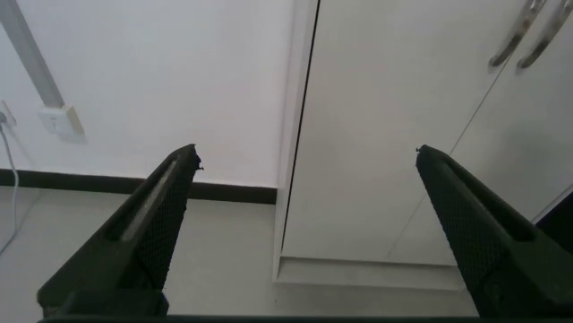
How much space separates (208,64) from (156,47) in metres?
0.101

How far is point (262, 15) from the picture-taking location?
530mm

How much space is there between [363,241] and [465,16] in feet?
1.330

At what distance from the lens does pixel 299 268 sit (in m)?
0.692

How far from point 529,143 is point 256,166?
0.539 meters

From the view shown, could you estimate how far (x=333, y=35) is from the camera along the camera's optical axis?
311mm

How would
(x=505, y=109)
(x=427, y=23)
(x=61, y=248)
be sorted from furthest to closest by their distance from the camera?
(x=61, y=248)
(x=505, y=109)
(x=427, y=23)

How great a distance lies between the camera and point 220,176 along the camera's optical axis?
769 millimetres

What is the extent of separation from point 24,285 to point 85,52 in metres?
0.506

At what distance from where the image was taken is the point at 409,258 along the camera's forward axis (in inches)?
24.43

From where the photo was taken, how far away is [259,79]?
604mm

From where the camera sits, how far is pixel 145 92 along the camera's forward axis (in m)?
0.624

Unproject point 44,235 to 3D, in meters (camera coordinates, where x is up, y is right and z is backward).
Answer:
(-0.173, -0.573, -0.697)

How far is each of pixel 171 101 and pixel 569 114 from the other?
2.220 ft

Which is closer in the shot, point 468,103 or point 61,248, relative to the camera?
point 468,103

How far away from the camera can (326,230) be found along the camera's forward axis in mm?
540

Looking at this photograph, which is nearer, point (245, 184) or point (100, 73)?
point (100, 73)

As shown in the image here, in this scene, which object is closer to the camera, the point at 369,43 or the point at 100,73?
the point at 369,43

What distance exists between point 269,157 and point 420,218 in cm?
36.6

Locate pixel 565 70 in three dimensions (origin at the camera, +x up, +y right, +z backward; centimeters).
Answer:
(11.0, 33.6, -34.6)

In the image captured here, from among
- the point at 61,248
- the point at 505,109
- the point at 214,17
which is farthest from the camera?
the point at 61,248

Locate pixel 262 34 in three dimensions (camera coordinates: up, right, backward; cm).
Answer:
(24.1, -3.9, -54.9)

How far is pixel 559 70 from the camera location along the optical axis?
34.6 cm
